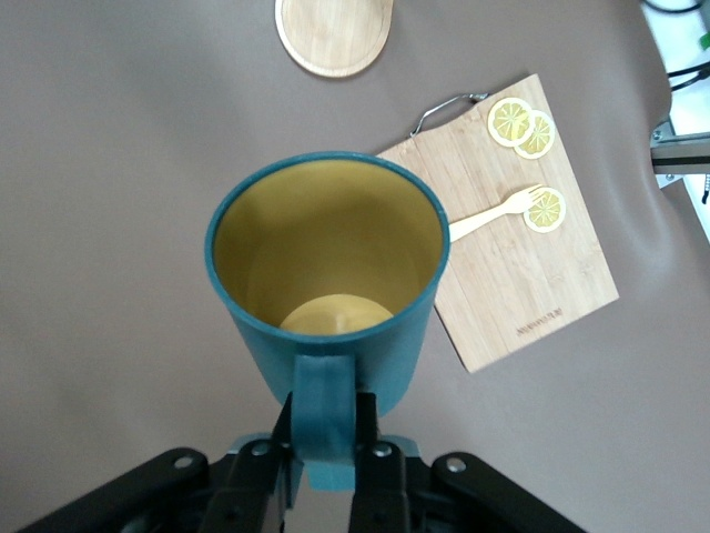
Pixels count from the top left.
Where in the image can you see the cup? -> (328, 288)
